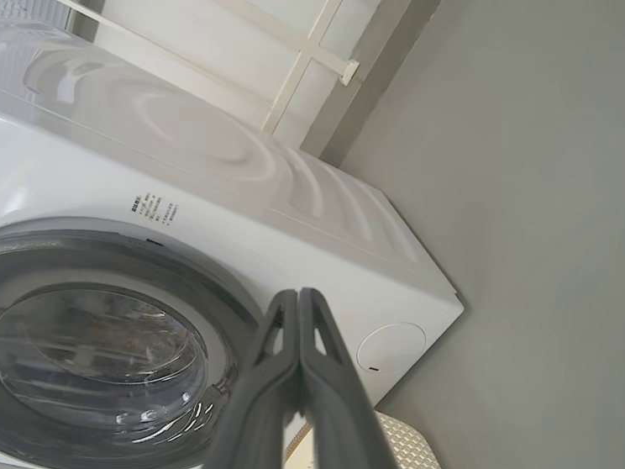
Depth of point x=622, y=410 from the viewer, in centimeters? About 40.3 centimeters.
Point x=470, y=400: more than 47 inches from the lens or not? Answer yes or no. No.
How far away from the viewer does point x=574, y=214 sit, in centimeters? About 52.2 centimeters.
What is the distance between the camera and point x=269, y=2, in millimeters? About 1021 millimeters.
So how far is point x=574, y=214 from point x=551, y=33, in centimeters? About 32.3 centimeters.
